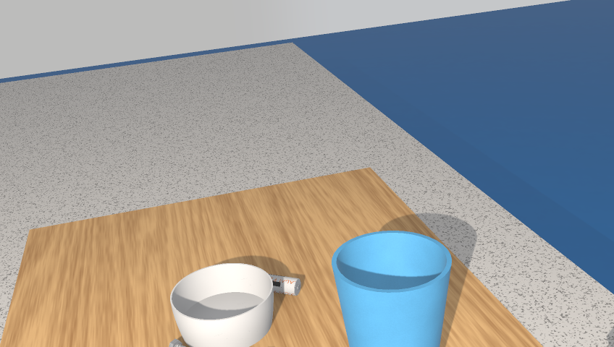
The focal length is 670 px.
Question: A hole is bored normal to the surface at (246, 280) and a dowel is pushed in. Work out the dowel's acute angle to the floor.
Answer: 6 degrees

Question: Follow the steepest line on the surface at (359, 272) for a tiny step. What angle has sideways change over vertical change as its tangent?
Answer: 7 degrees

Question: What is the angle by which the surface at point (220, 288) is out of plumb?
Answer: 9 degrees

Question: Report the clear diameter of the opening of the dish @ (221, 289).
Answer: 0.076 m

